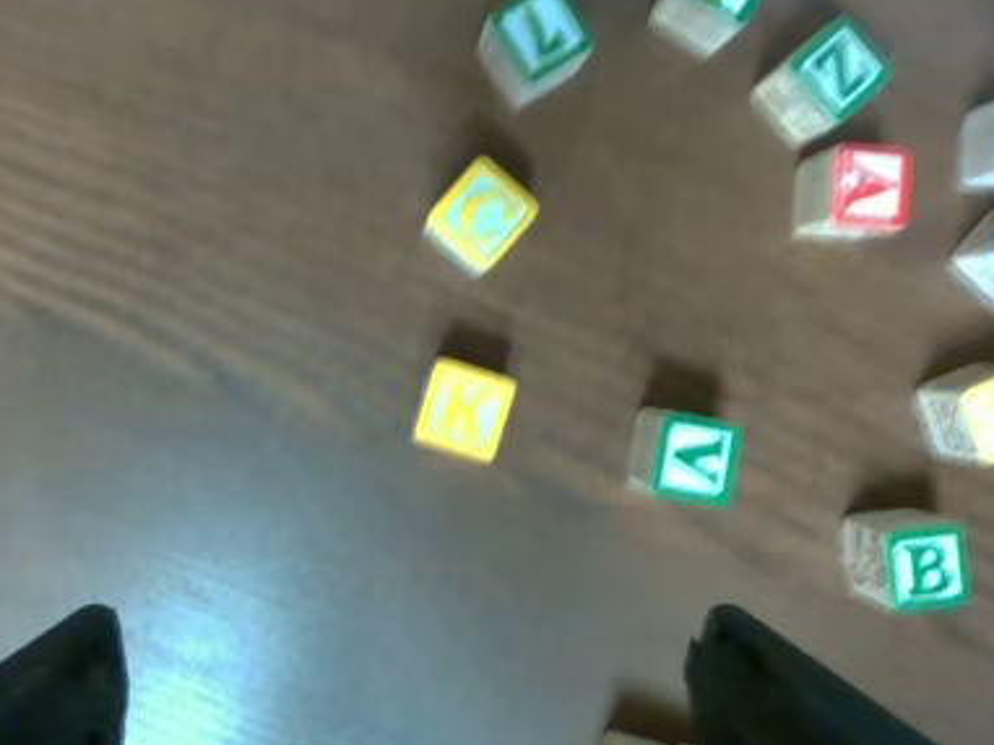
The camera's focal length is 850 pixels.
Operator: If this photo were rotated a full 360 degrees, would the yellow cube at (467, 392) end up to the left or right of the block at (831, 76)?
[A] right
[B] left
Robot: B
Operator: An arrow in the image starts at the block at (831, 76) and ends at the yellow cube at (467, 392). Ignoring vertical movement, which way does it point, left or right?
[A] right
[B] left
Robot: B
